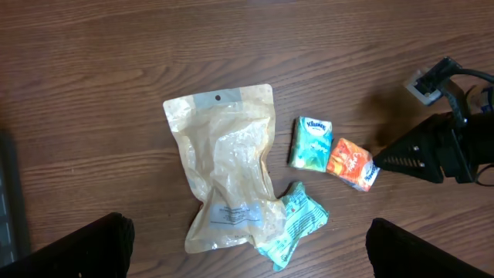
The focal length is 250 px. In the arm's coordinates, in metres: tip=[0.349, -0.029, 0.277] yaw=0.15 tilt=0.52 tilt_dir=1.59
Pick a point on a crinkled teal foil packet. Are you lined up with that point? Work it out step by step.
Crinkled teal foil packet: at (307, 216)
Where the gripper would land: (232, 176)
Error right in the picture ≈ 0.105 m
Error up in the picture ≈ -0.056 m
Picture right, in the arm's axes = (cos(yaw), sin(yaw)) = (cos(0.15), sin(0.15)) = (0.989, 0.149)
Picture up, in the arm's axes = (-sin(yaw), cos(yaw)) = (-0.149, 0.989)
Move = error right × picture right + error up × picture up = 0.105 × (0.989, 0.149) + (-0.056) × (-0.149, 0.989) = (0.112, -0.040) m
New position = tip + move = (0.349, -0.029) + (0.112, -0.040) = (0.461, -0.069) m
Distance to move = √(0.112² + (-0.040)²) = 0.119 m
Lined up (within 0.02 m)? 0.119 ≥ 0.02, so no
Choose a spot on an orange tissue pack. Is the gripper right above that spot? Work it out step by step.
Orange tissue pack: at (350, 164)
Where the gripper would land: (232, 176)
Error right in the picture ≈ 0.172 m
Error up in the picture ≈ 0.015 m
Picture right, in the arm's axes = (cos(yaw), sin(yaw)) = (cos(0.15), sin(0.15)) = (0.989, 0.149)
Picture up, in the arm's axes = (-sin(yaw), cos(yaw)) = (-0.149, 0.989)
Move = error right × picture right + error up × picture up = 0.172 × (0.989, 0.149) + 0.015 × (-0.149, 0.989) = (0.168, 0.040) m
New position = tip + move = (0.349, -0.029) + (0.168, 0.040) = (0.517, 0.011) m
Distance to move = √(0.168² + 0.040²) = 0.173 m
Lined up (within 0.02 m)? 0.173 ≥ 0.02, so no
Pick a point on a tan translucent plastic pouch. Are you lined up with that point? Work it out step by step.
Tan translucent plastic pouch: at (220, 120)
Where the gripper would land: (232, 176)
Error right in the picture ≈ -0.018 m
Error up in the picture ≈ 0.075 m
Picture right, in the arm's axes = (cos(yaw), sin(yaw)) = (cos(0.15), sin(0.15)) = (0.989, 0.149)
Picture up, in the arm's axes = (-sin(yaw), cos(yaw)) = (-0.149, 0.989)
Move = error right × picture right + error up × picture up = -0.018 × (0.989, 0.149) + 0.075 × (-0.149, 0.989) = (-0.029, 0.071) m
New position = tip + move = (0.349, -0.029) + (-0.029, 0.071) = (0.320, 0.042) m
Distance to move = √((-0.029)² + 0.071²) = 0.077 m
Lined up (within 0.02 m)? 0.077 ≥ 0.02, so no
